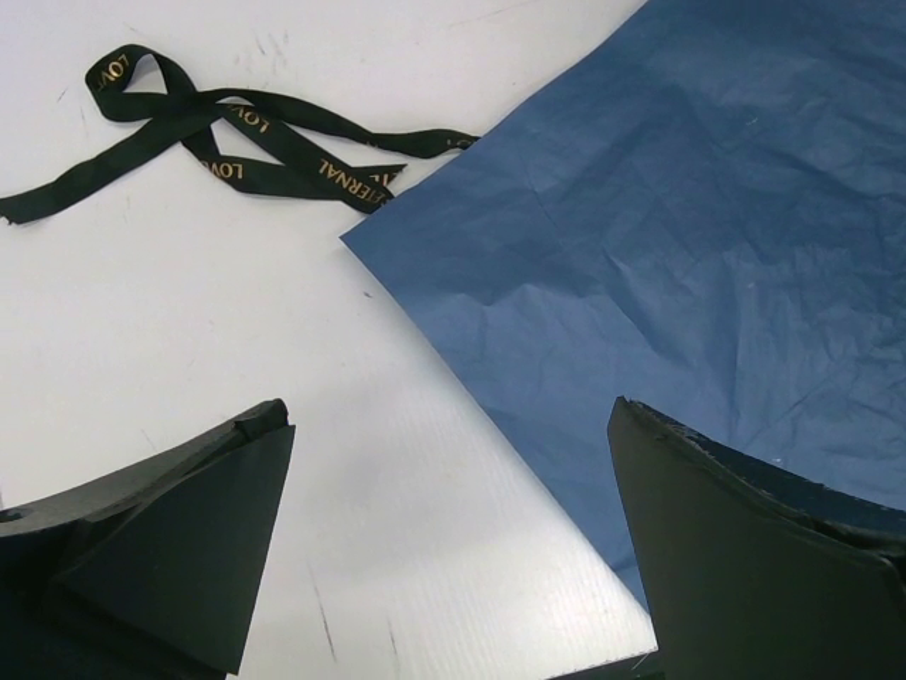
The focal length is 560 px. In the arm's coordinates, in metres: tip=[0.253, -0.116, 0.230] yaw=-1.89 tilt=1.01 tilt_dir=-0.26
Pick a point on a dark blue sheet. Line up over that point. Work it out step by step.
Dark blue sheet: at (674, 234)
Where the gripper would land: (483, 416)
Error right in the picture: about 0.127 m
Error up in the picture: about 0.119 m
Picture right, in the arm's axes = (cos(yaw), sin(yaw)) = (cos(-1.89), sin(-1.89)) = (-0.314, -0.949)
Picture up, in the arm's axes = (-sin(yaw), cos(yaw)) = (0.949, -0.314)
Move = error right * picture right + error up * picture up = 0.127 * (-0.314, -0.949) + 0.119 * (0.949, -0.314) = (0.073, -0.158) m
Target = tip + move = (0.253, -0.116) + (0.073, -0.158) = (0.326, -0.274) m
Distance to move = sqrt(0.073^2 + (-0.158)^2) = 0.174 m
Lined up before moving (within 0.02 m)? 0.174 >= 0.02, so no
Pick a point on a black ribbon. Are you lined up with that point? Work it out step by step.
Black ribbon: at (180, 112)
Where the gripper would land: (483, 416)
Error right in the picture: about -0.219 m
Error up in the picture: about 0.218 m
Picture right, in the arm's axes = (cos(yaw), sin(yaw)) = (cos(-1.89), sin(-1.89)) = (-0.314, -0.949)
Picture up, in the arm's axes = (-sin(yaw), cos(yaw)) = (0.949, -0.314)
Move = error right * picture right + error up * picture up = -0.219 * (-0.314, -0.949) + 0.218 * (0.949, -0.314) = (0.276, 0.139) m
Target = tip + move = (0.253, -0.116) + (0.276, 0.139) = (0.529, 0.023) m
Distance to move = sqrt(0.276^2 + 0.139^2) = 0.309 m
Lined up (within 0.02 m)? 0.309 >= 0.02, so no
